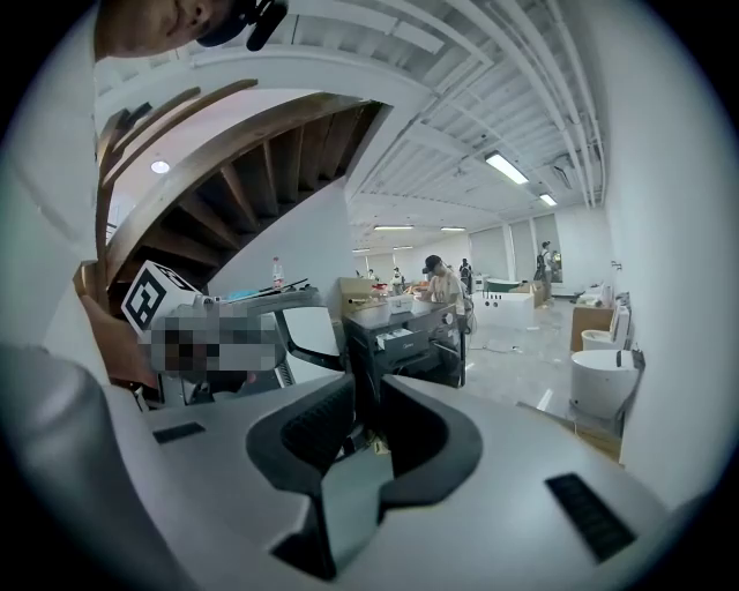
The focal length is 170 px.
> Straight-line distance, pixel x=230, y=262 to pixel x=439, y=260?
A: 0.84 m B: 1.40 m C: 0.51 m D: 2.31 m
D
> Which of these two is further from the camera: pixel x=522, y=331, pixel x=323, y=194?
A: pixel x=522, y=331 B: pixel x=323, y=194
A
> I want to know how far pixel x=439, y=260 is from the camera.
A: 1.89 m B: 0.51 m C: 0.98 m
A
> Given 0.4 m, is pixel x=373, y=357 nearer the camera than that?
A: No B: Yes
A
